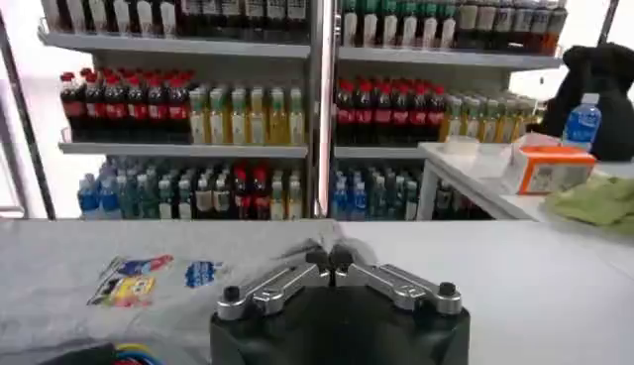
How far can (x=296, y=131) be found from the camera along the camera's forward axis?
1.223 meters

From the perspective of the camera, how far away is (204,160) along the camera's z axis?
4.755ft

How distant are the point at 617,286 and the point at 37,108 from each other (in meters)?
2.328

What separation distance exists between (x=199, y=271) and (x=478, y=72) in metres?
1.596

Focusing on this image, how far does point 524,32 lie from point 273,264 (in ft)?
4.353

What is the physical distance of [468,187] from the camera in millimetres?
849

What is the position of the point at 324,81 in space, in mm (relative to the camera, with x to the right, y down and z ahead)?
(10, -333, 1025)

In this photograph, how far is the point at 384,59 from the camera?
1.177 metres

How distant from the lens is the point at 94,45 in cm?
107.5

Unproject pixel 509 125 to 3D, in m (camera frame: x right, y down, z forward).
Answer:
(0.748, -0.250, 1.291)

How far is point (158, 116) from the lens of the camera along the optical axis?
1162 millimetres

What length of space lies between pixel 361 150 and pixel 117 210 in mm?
965

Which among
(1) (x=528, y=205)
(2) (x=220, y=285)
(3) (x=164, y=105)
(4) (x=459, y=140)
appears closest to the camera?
(2) (x=220, y=285)

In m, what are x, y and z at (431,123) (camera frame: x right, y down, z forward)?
(0.427, -0.252, 1.266)

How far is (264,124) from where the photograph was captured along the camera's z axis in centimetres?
121.3

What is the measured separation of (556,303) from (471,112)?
3.405ft

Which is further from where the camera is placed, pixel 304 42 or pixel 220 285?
pixel 304 42

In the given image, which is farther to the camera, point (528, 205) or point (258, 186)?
point (258, 186)

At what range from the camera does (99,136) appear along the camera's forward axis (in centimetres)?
117.9

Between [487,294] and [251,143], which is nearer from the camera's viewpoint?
[487,294]

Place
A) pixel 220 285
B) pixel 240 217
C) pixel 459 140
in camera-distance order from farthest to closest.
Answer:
pixel 240 217
pixel 459 140
pixel 220 285

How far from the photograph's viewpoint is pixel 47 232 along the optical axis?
46.2 cm

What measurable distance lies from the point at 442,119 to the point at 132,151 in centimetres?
115.9
